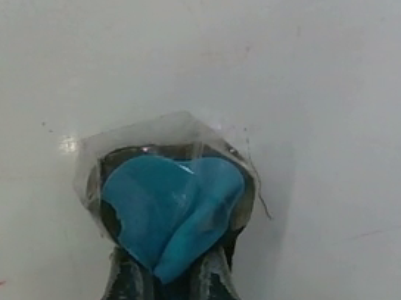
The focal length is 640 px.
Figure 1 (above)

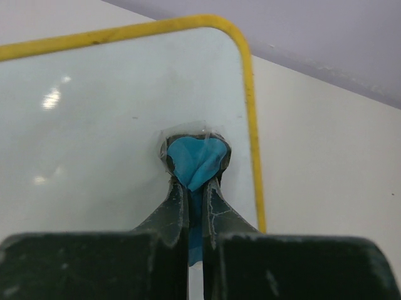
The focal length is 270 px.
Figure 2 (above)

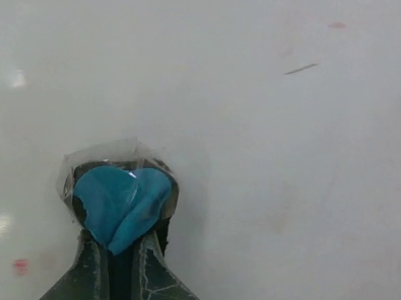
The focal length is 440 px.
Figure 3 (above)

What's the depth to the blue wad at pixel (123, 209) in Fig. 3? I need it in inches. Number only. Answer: 4.8
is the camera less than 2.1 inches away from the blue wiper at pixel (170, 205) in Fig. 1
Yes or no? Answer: no
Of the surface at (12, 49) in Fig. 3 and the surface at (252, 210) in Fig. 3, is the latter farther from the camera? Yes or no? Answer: yes
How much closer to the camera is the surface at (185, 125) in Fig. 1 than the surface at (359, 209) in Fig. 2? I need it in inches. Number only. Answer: 8.8
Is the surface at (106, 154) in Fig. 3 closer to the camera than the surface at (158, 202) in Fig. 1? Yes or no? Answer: no
